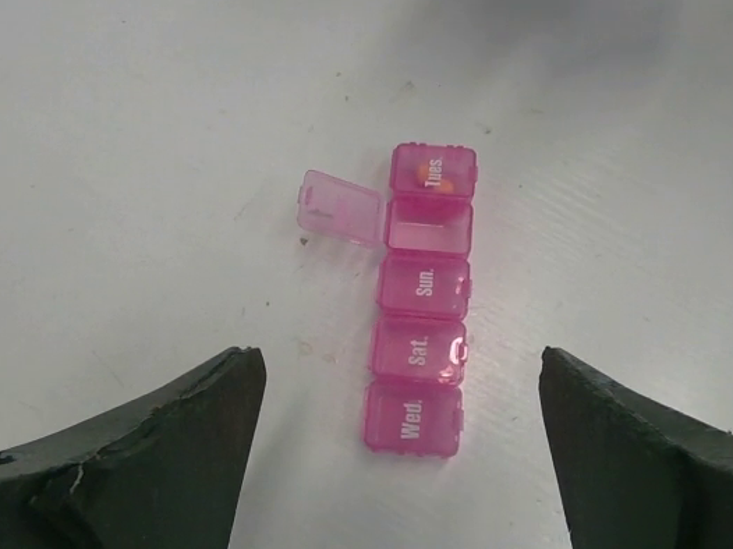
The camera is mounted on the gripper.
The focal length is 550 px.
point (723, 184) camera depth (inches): 11
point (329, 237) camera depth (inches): 11
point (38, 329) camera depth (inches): 10
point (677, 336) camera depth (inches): 10
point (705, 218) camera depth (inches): 10
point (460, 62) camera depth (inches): 12
